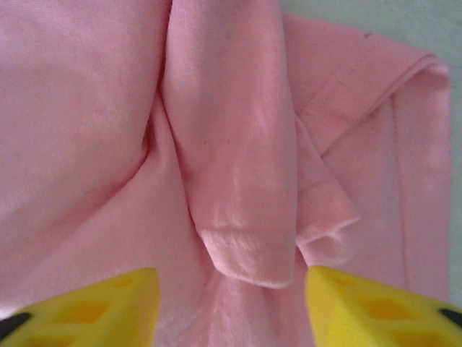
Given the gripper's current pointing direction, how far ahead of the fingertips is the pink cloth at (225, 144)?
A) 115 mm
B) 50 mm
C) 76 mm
C
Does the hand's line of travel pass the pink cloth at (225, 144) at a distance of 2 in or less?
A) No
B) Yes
B
